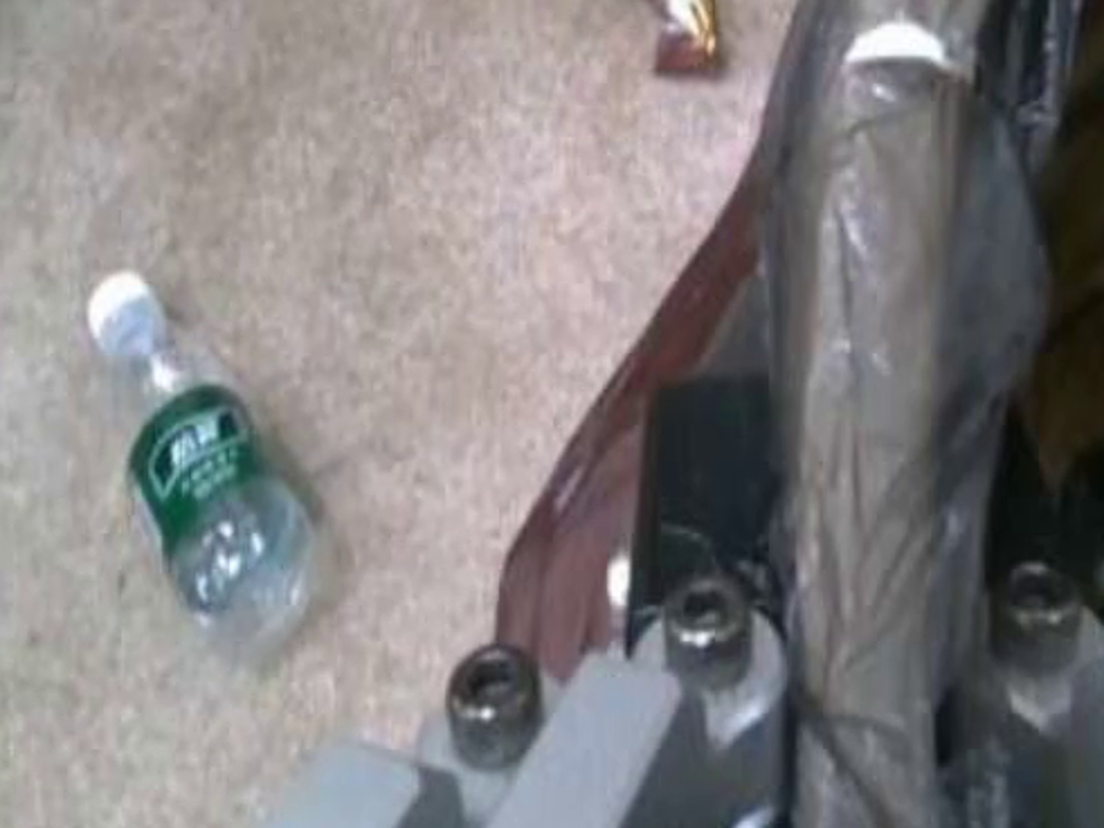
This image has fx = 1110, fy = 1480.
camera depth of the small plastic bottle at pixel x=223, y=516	518 mm.
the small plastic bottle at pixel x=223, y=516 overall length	197 mm.
